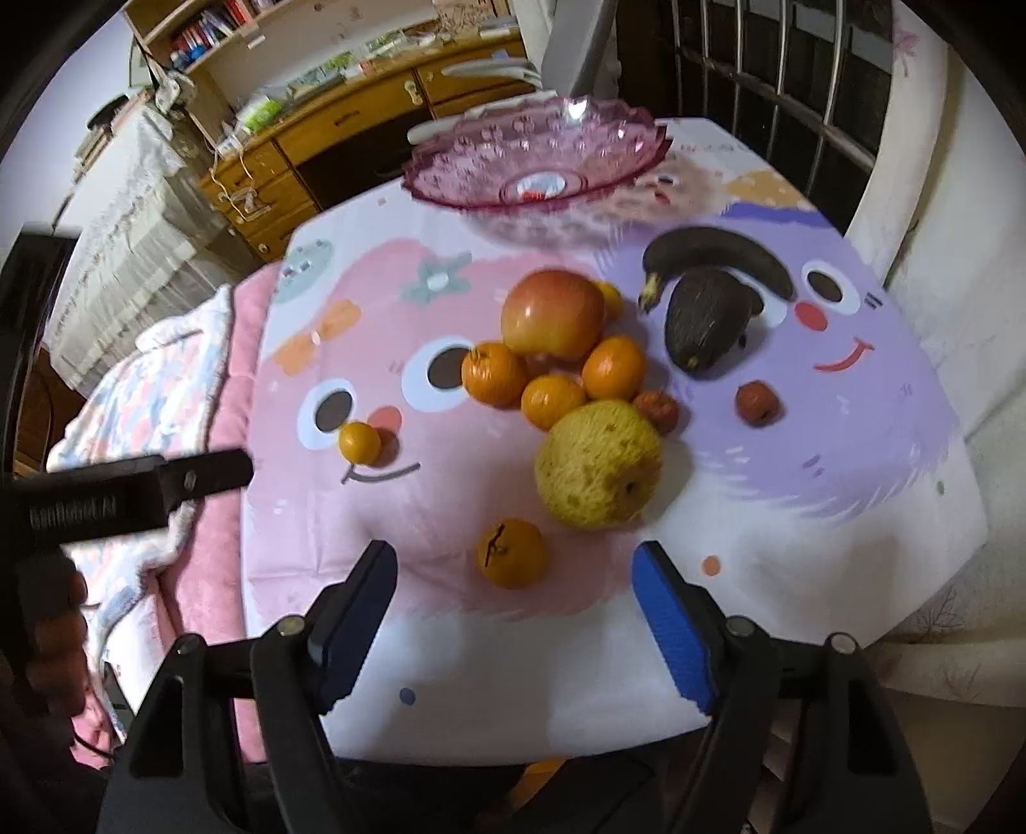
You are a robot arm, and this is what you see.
Supposing the image were spun a quarter turn four times, would the red-yellow apple lie to the right or left of the avocado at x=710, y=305?
Answer:
left
Which would a vertical shutter slit moving right-to-left across the frame expose first, the avocado or the red-yellow apple?
Answer:
the avocado
